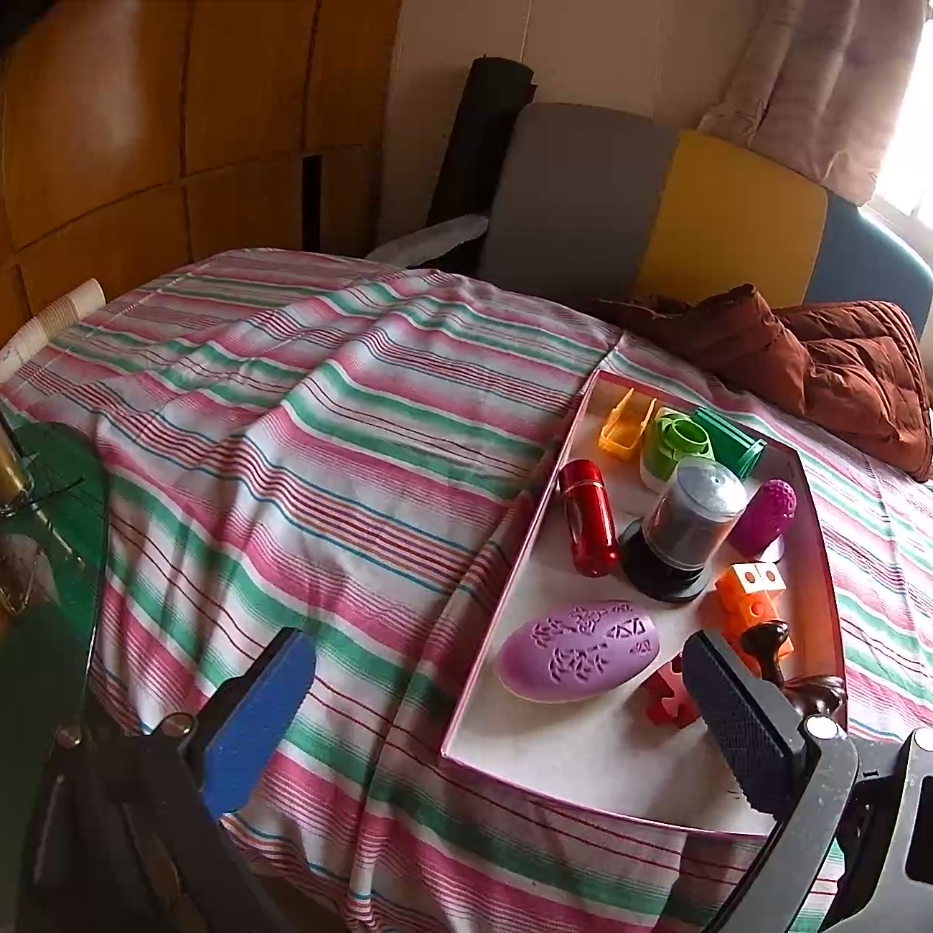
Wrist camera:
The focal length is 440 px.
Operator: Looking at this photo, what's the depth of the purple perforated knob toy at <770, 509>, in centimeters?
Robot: 24.5 cm.
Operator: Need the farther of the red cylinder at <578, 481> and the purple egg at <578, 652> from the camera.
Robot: My answer is the red cylinder.
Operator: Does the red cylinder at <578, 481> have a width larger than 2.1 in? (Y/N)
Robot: N
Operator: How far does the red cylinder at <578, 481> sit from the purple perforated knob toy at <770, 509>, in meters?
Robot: That's roughly 0.131 m.
